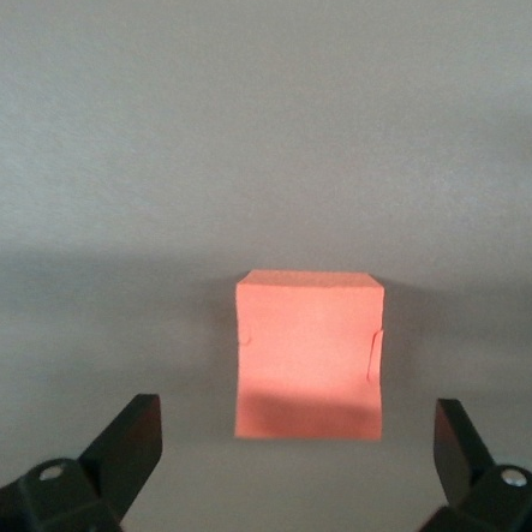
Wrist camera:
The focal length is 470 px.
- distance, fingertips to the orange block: 28mm.
